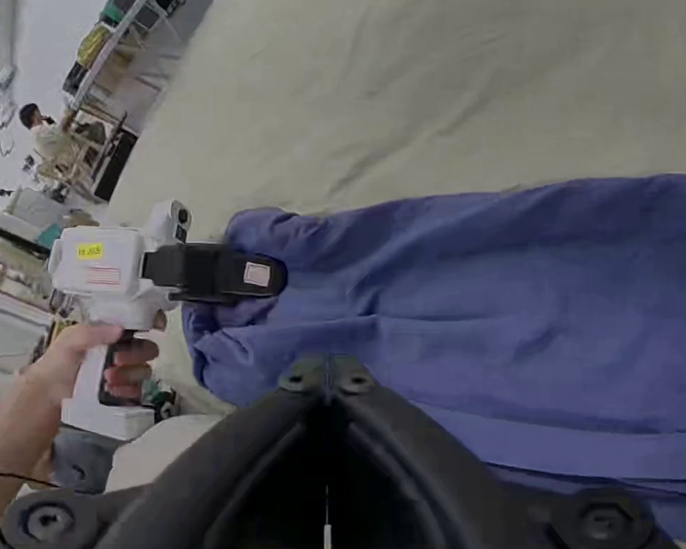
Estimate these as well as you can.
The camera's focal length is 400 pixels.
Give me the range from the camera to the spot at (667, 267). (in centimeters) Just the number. 17.0
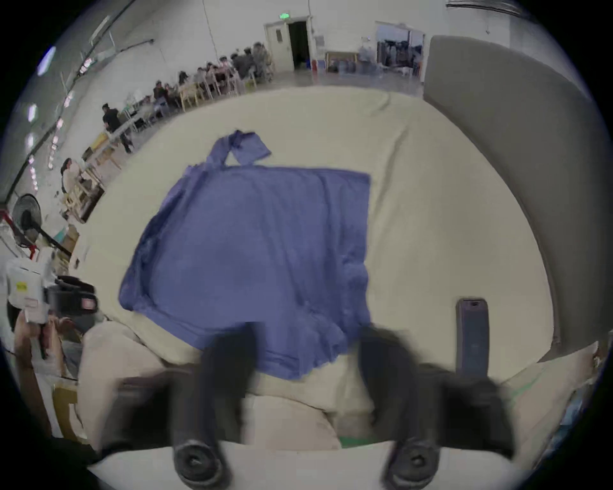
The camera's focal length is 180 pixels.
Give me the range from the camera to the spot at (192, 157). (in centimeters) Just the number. 52.6
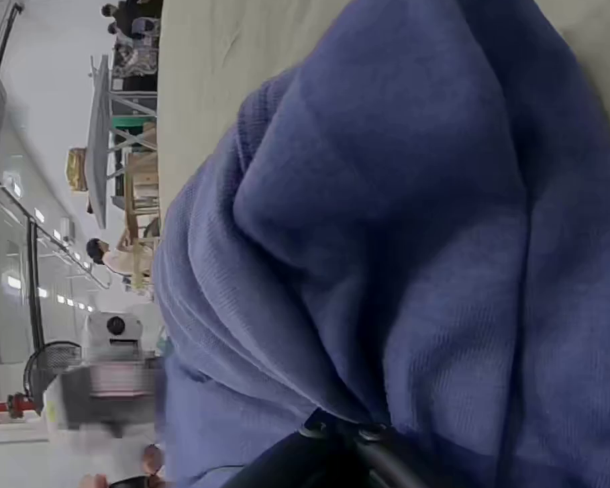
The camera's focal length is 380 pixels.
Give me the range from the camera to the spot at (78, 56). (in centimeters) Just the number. 817.1
